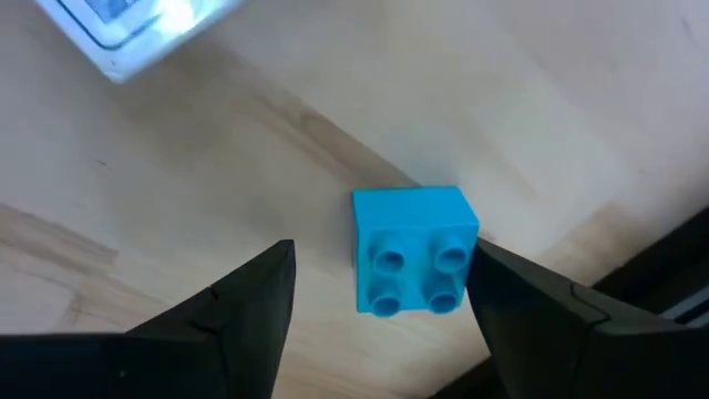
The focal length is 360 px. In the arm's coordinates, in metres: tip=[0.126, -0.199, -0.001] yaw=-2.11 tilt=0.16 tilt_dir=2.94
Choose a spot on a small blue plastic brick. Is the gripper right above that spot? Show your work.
Small blue plastic brick: at (412, 248)
Spot straight below the gripper: (387, 257)
Gap right in the image ≈ 0.006 m
Gap up in the image ≈ 0.008 m
Image right, in the arm's axes = (cos(yaw), sin(yaw)) = (cos(-2.11), sin(-2.11)) = (-0.513, -0.858)
Image up, in the arm's axes = (-sin(yaw), cos(yaw)) = (0.858, -0.513)
Move = gap right · image right + gap up · image up = 0.006 · (-0.513, -0.858) + 0.008 · (0.858, -0.513) = (0.004, -0.009) m
Target = tip + move = (0.126, -0.199) + (0.004, -0.009) = (0.130, -0.208) m
Length of the move = √(0.004² + (-0.009)²) = 0.010 m
Lined up (within 0.02 m)? 0.010 < 0.02, so yes
